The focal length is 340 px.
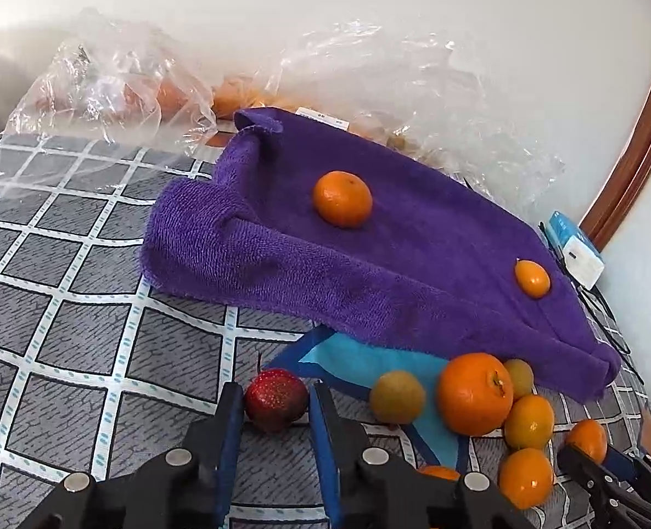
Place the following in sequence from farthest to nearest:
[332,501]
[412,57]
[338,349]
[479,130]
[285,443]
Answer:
[479,130], [412,57], [338,349], [285,443], [332,501]

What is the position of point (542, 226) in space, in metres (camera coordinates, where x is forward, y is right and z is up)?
(0.524, 0.397, 0.080)

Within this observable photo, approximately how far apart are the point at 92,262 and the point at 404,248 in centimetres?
20.2

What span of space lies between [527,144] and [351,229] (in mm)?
335

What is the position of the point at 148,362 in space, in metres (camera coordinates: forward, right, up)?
(0.110, -0.066, -0.036)

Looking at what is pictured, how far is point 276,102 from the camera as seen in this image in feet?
1.088

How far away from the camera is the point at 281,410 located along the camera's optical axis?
10.7cm

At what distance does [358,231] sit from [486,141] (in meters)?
0.294

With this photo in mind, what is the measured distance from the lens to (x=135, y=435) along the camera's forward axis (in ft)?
0.293

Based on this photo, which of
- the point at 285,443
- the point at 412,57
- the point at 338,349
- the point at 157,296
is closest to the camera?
the point at 285,443

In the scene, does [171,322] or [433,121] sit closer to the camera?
[171,322]

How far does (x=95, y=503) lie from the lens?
0.048 meters

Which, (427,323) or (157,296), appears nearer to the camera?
(157,296)

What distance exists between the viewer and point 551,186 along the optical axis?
0.532 m

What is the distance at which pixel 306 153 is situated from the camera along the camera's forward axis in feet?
0.953

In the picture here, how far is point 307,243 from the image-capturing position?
0.145m

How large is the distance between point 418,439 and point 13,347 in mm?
183

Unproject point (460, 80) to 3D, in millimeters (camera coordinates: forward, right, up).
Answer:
(395, 195, 258)

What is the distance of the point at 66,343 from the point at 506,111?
0.587 metres

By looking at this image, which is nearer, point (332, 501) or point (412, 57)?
point (332, 501)

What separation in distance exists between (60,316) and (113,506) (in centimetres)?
9.5

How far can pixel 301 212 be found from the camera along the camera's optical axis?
22.6cm

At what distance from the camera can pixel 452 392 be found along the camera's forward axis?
0.143 meters
